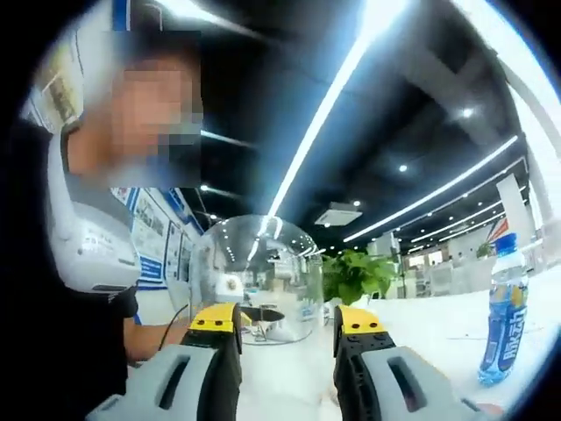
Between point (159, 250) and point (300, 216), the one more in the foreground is point (159, 250).
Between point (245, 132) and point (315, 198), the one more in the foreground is point (245, 132).
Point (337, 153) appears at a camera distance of 278cm.
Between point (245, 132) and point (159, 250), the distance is 218cm.
